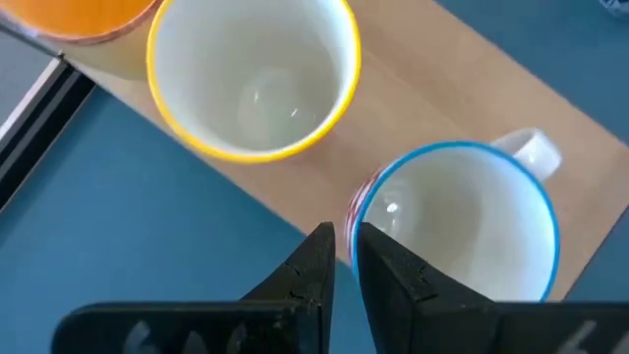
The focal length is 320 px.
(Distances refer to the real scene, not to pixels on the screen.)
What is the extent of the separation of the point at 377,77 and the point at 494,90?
0.08 meters

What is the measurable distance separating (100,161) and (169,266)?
10.6 cm

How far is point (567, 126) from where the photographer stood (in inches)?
8.74

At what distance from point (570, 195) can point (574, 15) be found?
0.549 feet

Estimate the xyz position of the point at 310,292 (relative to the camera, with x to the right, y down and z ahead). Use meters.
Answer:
(-0.001, 0.021, 0.061)

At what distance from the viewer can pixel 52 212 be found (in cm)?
26.8

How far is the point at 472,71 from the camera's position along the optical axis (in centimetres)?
21.9

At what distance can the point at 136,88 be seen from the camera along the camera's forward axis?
21.5cm

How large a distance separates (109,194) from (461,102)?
287 millimetres

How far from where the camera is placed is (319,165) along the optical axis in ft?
0.68

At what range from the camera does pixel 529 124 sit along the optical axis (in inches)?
8.66

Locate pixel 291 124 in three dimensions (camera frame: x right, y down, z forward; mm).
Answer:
(-17, -36, 207)

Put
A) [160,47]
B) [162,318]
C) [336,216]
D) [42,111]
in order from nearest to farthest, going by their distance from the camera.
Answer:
[162,318]
[160,47]
[336,216]
[42,111]

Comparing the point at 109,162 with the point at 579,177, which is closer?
the point at 579,177

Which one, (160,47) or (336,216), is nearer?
(160,47)

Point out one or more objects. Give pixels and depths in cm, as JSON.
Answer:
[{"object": "handle", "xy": [532, 152], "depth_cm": 14.3}]

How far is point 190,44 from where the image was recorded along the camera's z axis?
138 mm

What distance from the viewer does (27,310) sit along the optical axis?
269 mm
